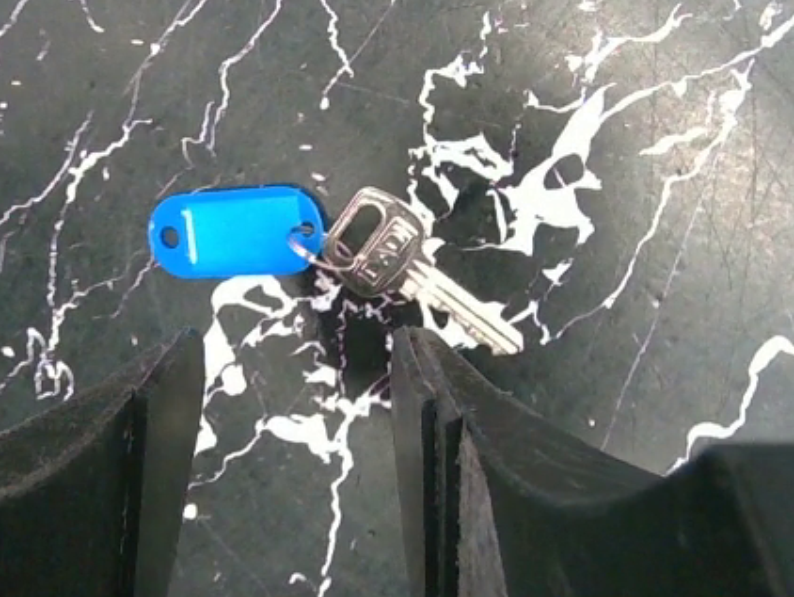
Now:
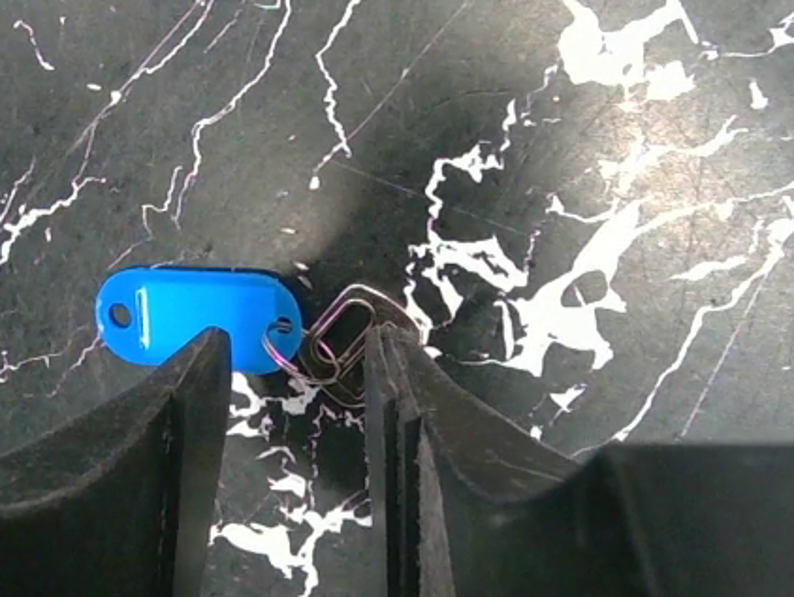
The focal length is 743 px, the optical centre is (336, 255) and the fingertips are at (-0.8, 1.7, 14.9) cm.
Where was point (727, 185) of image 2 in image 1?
[680, 65]
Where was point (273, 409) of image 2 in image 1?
[303, 308]
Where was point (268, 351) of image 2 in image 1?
[295, 252]
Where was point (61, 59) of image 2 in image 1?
[108, 21]
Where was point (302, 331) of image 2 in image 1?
[322, 234]
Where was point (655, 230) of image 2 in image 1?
[621, 112]
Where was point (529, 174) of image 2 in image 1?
[506, 75]
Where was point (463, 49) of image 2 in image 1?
out of view
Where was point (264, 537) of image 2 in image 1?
[303, 427]
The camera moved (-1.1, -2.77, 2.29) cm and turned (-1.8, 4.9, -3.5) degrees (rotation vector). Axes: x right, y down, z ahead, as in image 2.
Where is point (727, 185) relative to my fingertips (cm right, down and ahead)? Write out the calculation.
Same point in image 1: (680, 65)
Lens distortion: small
Corrected for the turn = (680, 65) rotated by (1.8, -4.9, 3.5) degrees = (619, 66)
Shift in y = 66 - 185 = -119 px
Pixels from centre = 66 - 255 = -189 px
Depth = (focal length × move down - pixels from centre × move ahead) / shift = (743 × (-2.77) - (-189) × 2.29) / (-119) = (-2058.11 - (-432.81)) / (-119) = -1625.3 / (-119) = 13.7 cm
Right of the camera = (x - centre x) × depth / focal length = (727 - 336) × 13.7 / 743 = 7.2 cm
Down from the camera = (y - centre y) × depth / focal length = (185 - 255) × 13.7 / 743 = -1.3 cm
From the fingertips = (right, down, depth) - fingertips = (7.2, -1.3, 13.7) - (-0.8, 1.7, 14.9) = (8.0, -3.0, -1.2) cm
Is that point where the fingertips would close? no
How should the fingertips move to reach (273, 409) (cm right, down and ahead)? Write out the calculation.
Same point in image 1: (303, 308)
Lens distortion: small
Corrected for the turn = (303, 308) rotated by (1.8, -4.9, 3.5) degrees = (237, 281)
Shift in y = 281 - 409 = -128 px
Pixels from centre = 281 - 255 = 26 px
Depth = (focal length × move down - pixels from centre × move ahead) / shift = (743 × (-2.77) - 26 × 2.29) / (-128) = (-2058.11 - 59.54) / (-128) = -2117.65 / (-128) = 16.5 cm
Right of the camera = (x - centre x) × depth / focal length = (273 - 336) × 16.5 / 743 = -1.4 cm
Down from the camera = (y - centre y) × depth / focal length = (409 - 255) × 16.5 / 743 = 3.4 cm
From the fingertips = (right, down, depth) - fingertips = (-1.4, 3.4, 16.5) - (-0.8, 1.7, 14.9) = (-0.6, 1.7, 1.6) cm
Is that point where the fingertips would close? no
